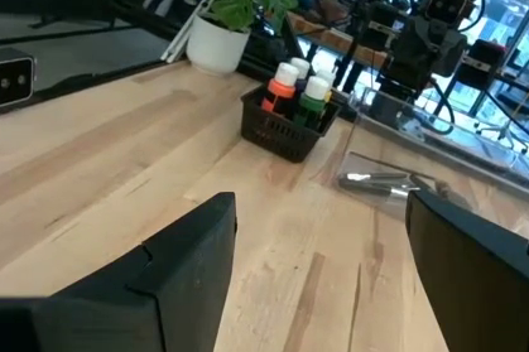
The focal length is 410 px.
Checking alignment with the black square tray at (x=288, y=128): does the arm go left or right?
left
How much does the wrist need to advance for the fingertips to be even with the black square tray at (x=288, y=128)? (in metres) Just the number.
0.374
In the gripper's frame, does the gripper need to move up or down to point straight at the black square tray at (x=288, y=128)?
down
